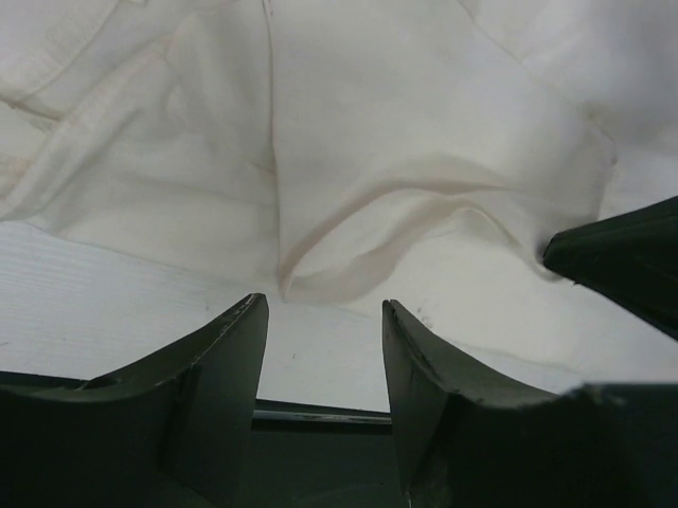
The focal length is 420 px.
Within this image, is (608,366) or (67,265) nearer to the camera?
(67,265)

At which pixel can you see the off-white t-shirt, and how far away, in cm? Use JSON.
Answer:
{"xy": [403, 127], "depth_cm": 21.6}

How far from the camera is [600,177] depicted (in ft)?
0.909

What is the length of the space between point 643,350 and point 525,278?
23.3 cm

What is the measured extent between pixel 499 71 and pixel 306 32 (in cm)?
10.6

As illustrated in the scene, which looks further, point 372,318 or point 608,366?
point 608,366

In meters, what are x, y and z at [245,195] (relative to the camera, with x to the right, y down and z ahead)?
(-0.046, -0.032, 0.209)

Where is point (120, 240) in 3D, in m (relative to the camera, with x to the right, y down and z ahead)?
(-0.105, -0.009, 0.201)

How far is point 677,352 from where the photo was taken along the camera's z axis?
1.512 ft

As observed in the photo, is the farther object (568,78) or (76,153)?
(568,78)

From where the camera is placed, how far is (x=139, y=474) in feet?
0.201

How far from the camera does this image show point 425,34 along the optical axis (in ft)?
0.642

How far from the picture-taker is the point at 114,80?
0.165m

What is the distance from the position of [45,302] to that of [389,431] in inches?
10.86

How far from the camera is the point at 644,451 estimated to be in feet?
0.098

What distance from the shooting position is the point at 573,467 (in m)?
0.034

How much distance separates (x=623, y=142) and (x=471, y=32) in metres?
0.145

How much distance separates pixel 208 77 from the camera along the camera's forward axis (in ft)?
0.578
